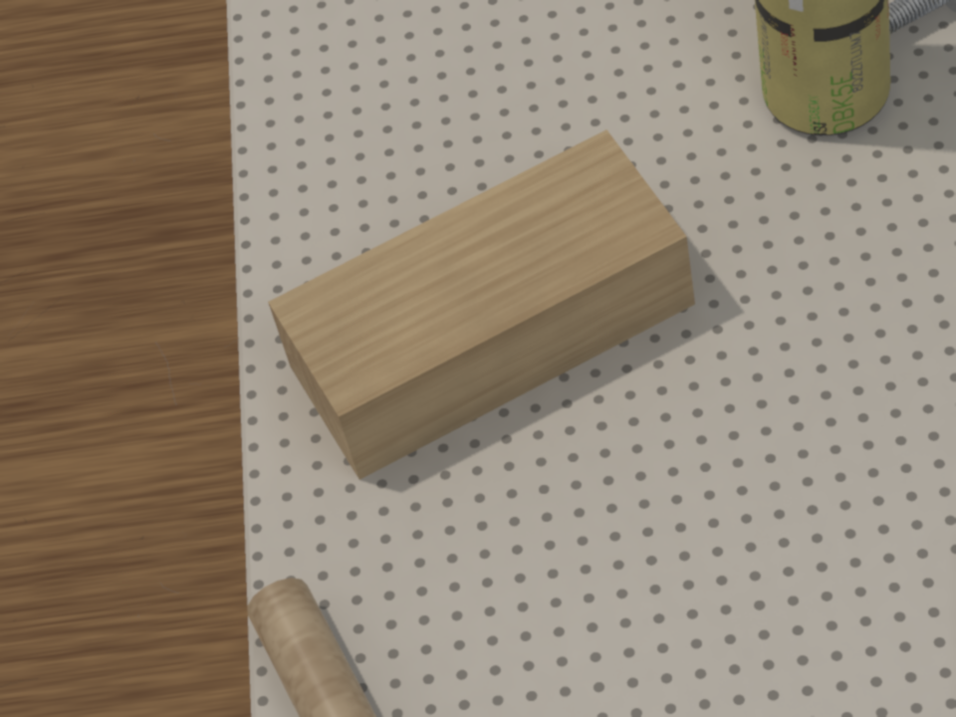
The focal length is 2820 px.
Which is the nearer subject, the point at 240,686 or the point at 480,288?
the point at 480,288

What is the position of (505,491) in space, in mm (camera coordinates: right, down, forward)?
(11, 51, 1089)

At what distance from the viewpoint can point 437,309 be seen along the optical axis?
3.558 feet

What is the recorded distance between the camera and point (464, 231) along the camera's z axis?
1.104 metres

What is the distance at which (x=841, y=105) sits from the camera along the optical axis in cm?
114.3

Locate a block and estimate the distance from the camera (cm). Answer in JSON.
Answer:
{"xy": [484, 303], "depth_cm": 108.3}

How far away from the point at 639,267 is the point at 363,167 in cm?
15.5

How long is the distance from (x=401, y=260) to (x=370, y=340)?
0.125 feet

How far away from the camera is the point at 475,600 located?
3.492 ft

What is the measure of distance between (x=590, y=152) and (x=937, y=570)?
215 millimetres

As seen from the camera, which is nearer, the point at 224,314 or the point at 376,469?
the point at 376,469

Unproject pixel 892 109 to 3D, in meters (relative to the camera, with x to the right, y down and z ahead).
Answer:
(0.171, -0.103, 1.167)

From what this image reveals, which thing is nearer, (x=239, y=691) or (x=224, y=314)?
(x=239, y=691)

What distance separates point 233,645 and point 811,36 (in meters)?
0.905

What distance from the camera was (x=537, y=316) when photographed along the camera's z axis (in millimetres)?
1078

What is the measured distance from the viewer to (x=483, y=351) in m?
1.078

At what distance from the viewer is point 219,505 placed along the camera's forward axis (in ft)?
6.445

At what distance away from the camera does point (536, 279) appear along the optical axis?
108.6cm
